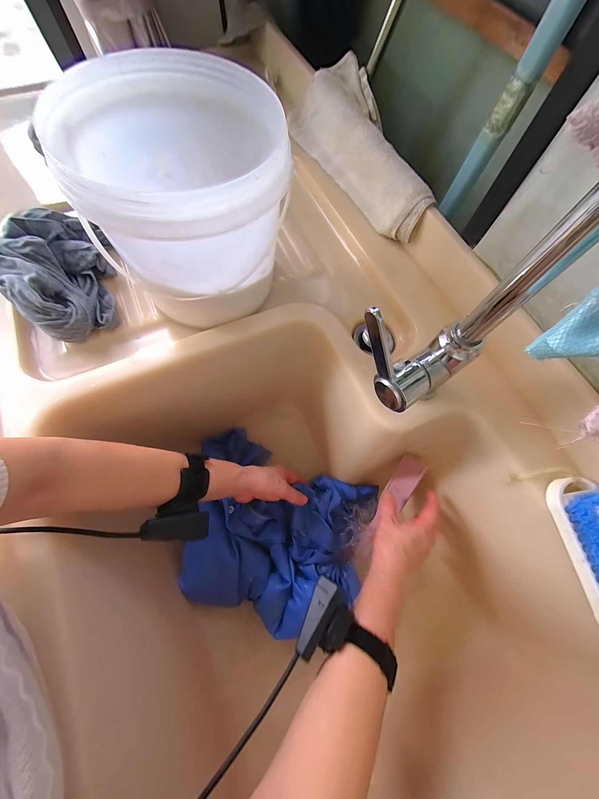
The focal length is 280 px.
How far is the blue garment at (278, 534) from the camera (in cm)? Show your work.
Opposite edges: (201, 444), (373, 516)
Real span ≈ 30.1 cm
Apparent span = sqrt((373 - 201)^2 + (516 - 444)^2) = 186 px
Depth = focal length * real span / apparent span = 280 * 30.1 / 186 = 45.3 cm
